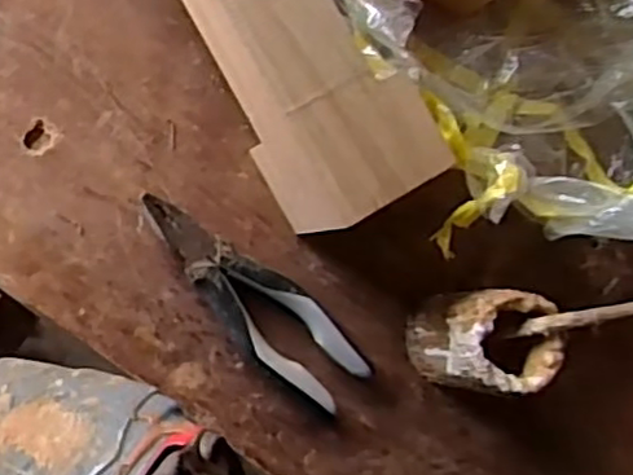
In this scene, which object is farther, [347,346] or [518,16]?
[518,16]

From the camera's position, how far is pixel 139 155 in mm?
548

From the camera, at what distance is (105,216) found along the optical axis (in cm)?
53.7

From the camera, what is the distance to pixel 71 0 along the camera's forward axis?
538 millimetres

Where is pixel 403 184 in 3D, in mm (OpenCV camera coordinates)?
(50, -33, 508)

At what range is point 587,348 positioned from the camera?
650 mm

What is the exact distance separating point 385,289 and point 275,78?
0.197 m

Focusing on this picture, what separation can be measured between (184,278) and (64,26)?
0.199 metres

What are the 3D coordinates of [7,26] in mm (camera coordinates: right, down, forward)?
(-217, -148, 524)

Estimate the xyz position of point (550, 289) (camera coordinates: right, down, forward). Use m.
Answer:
(0.167, 0.036, 0.642)

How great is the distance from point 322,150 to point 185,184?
0.390 ft

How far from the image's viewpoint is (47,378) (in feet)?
0.897

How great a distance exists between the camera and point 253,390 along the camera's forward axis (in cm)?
56.5

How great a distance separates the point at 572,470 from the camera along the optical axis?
2.118ft

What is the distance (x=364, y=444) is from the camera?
0.588 metres

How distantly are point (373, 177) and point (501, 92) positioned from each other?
17.4 cm

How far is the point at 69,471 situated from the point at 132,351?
304 millimetres

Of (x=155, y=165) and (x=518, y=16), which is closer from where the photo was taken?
(x=155, y=165)

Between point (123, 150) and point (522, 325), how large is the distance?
0.942 ft

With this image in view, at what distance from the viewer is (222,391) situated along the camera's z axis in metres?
0.559
